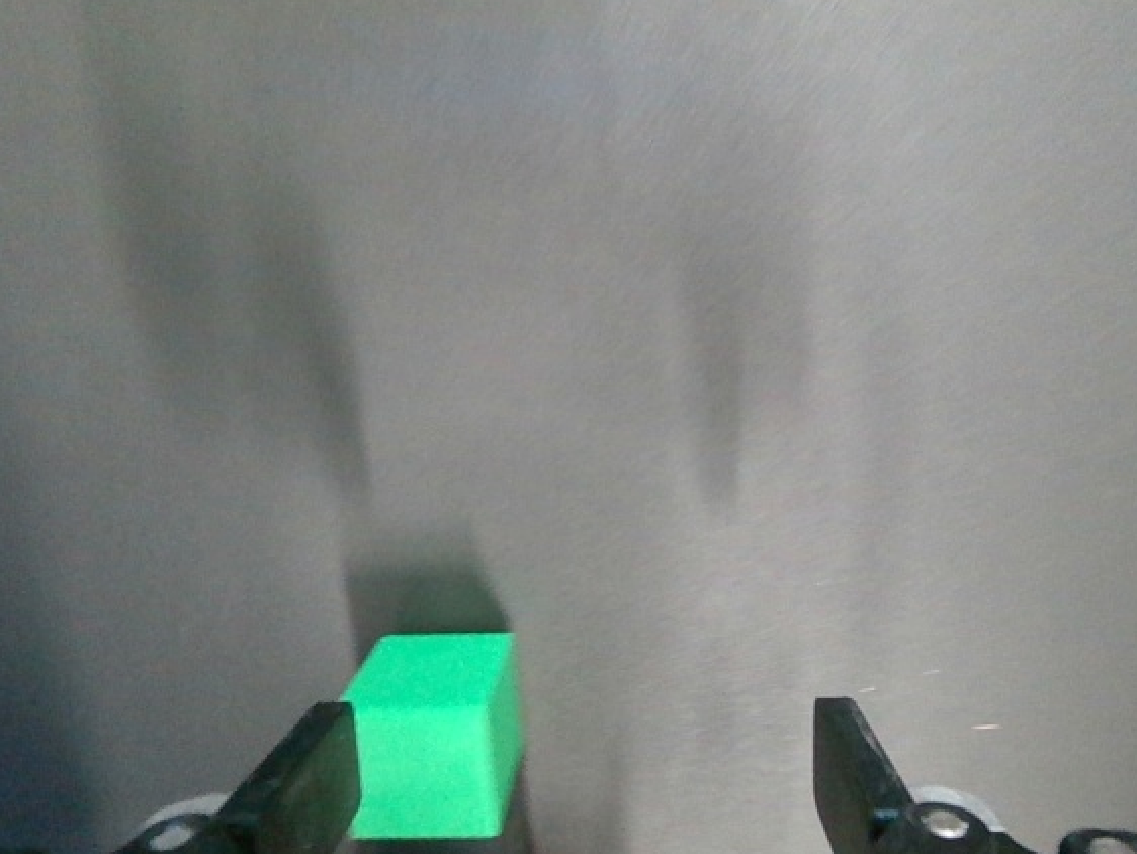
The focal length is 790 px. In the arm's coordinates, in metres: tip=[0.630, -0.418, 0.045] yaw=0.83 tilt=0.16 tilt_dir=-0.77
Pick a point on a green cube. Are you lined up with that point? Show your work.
Green cube: pixel (438, 737)
Spot straight below the gripper: (599, 642)
Gap right in the picture ≈ -0.033 m
Gap up in the picture ≈ 0.001 m
Picture right, in the arm's axes = (cos(yaw), sin(yaw)) = (cos(0.83), sin(0.83)) = (0.675, 0.738)
Picture up, in the arm's axes = (-sin(yaw), cos(yaw)) = (-0.738, 0.675)
Move = gap right · picture right + gap up · picture up = -0.033 · (0.675, 0.738) + 0.001 · (-0.738, 0.675) = (-0.023, -0.024) m
Goal = tip + move = (0.630, -0.418) + (-0.023, -0.024) = (0.607, -0.442) m
Length of the move = √((-0.023)² + (-0.024)²) = 0.033 m
Lined up (within 0.02 m)? 0.033 ≥ 0.02, so no
